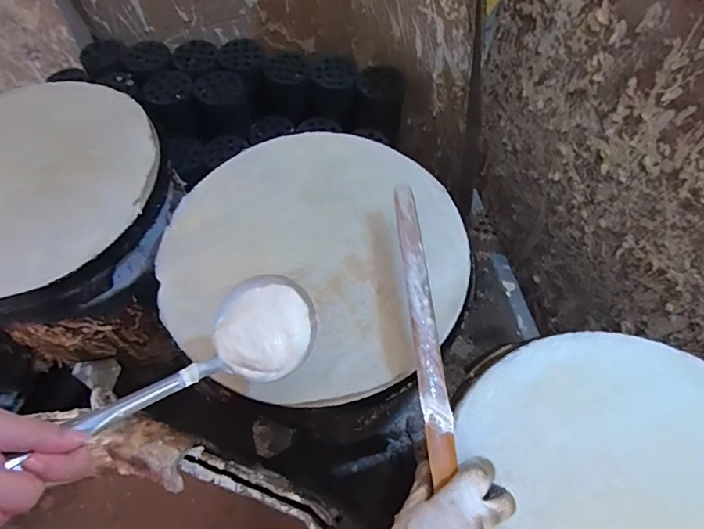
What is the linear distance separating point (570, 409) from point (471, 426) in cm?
10.3

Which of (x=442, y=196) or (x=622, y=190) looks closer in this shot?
(x=442, y=196)

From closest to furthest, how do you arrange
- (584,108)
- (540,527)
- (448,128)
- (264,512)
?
(540,527) < (584,108) < (448,128) < (264,512)

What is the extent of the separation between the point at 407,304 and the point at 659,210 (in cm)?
57.0

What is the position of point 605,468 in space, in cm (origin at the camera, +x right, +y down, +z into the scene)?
(24.5, 19.7, 45.0)

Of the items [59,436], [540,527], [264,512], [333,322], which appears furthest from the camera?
[264,512]

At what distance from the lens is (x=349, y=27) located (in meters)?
1.40

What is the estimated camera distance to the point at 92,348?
76.1 centimetres

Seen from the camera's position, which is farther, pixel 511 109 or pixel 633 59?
pixel 511 109

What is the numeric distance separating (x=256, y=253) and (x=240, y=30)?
1.09m

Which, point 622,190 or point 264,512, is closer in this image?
point 622,190

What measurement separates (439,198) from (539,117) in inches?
25.36

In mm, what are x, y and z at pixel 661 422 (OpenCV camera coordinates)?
(310, 158, 464)

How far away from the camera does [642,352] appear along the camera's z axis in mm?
501

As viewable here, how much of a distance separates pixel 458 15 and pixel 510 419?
0.67m

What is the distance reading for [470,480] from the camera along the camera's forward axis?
398 millimetres

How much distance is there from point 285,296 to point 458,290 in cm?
23.3

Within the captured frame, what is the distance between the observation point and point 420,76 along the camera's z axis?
1092 mm

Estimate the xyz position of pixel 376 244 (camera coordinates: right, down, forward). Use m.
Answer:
(0.031, -0.025, 0.585)

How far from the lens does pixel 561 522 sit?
0.43 m

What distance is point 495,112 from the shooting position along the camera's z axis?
1327 millimetres

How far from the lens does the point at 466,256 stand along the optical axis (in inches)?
23.44

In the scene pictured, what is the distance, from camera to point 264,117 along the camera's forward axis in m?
1.01
